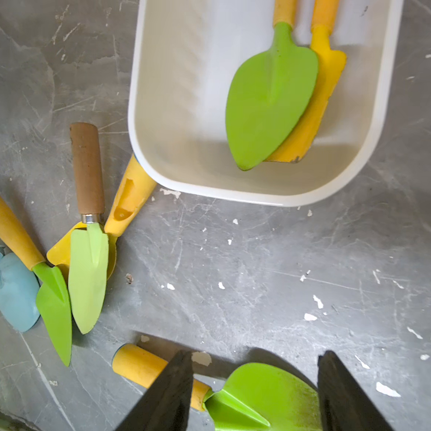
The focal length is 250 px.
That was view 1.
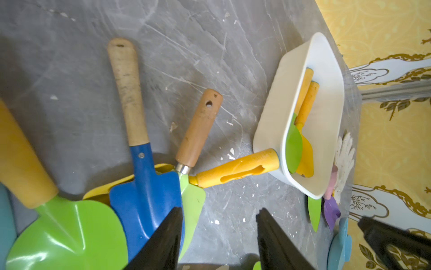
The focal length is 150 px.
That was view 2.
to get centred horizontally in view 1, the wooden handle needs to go right.
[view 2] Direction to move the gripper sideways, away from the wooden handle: right.
